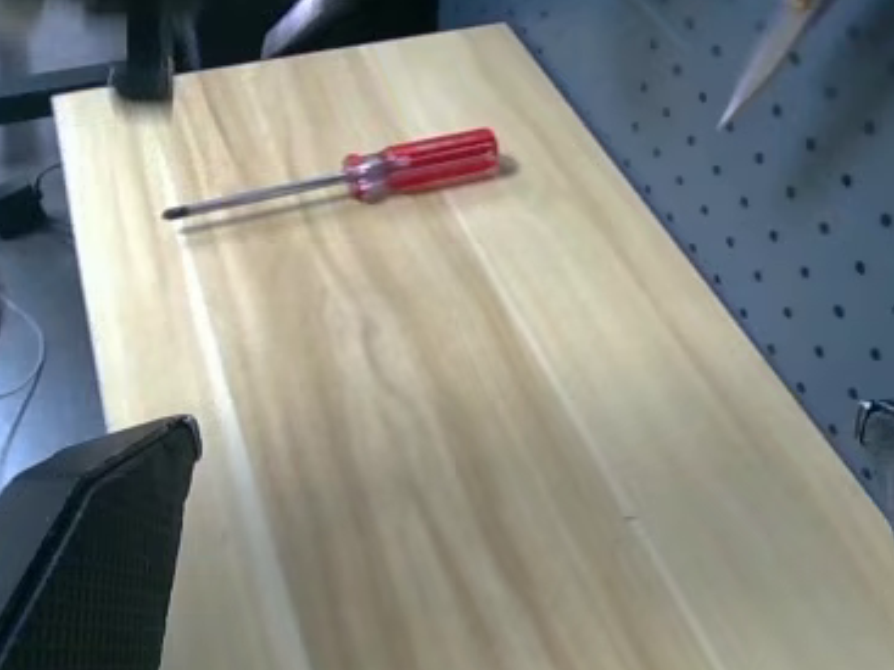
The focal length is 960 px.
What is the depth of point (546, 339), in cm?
43.1
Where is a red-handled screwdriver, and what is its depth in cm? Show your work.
Location: (451, 159)
Endpoints: (172, 219), (498, 149)
Size in pixels = √((498 - 172)² + (219 - 149)²) = 333 px
Physical size ≈ 17.1 cm
Depth = focal length × physical size / size in pixels = 960 × 17.1 / 333 = 49.3 cm
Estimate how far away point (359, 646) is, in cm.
34.5
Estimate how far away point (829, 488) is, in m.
0.386
